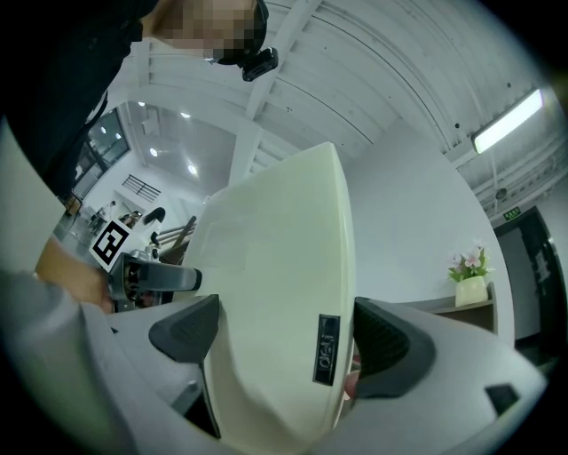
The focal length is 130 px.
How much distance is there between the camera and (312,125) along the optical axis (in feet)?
4.462

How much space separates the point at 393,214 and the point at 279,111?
63.49 inches

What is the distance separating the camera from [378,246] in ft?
2.483

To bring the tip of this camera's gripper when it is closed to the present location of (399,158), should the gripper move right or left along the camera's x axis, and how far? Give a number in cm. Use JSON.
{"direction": "right", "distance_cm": 94.0}

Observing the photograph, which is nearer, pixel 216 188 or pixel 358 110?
pixel 358 110

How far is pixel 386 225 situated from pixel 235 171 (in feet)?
7.372

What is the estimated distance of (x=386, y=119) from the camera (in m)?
1.002

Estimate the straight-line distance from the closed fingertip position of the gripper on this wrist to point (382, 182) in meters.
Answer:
1.236

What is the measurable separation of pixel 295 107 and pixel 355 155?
941 mm

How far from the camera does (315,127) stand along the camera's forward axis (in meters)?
1.368

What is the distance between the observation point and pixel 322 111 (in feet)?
3.884

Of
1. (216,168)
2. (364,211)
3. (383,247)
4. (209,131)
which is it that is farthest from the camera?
(216,168)

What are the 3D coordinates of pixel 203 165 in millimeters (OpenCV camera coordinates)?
(-1619, -1230, 2313)

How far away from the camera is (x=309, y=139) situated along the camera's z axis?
152.6cm

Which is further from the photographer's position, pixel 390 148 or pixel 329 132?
pixel 329 132

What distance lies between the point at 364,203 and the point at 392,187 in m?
0.282

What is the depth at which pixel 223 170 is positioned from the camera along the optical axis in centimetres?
230.2

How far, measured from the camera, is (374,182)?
1.028m

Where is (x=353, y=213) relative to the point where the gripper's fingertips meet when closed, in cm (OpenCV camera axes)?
(63.7, -17.7, 103.8)

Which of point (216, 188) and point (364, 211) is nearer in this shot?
point (364, 211)

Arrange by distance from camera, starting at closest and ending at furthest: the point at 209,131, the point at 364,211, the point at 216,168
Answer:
1. the point at 364,211
2. the point at 209,131
3. the point at 216,168

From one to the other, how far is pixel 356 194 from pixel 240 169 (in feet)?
5.817

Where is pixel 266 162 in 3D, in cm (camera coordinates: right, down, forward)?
(-29.3, -106.2, 205.7)

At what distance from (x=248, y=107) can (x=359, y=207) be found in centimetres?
156.6

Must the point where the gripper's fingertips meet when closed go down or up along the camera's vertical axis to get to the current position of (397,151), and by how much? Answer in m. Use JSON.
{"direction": "up", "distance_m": 0.706}

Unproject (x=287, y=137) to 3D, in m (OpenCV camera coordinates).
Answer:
(0.044, -1.192, 1.587)

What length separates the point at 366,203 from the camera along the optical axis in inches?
40.72
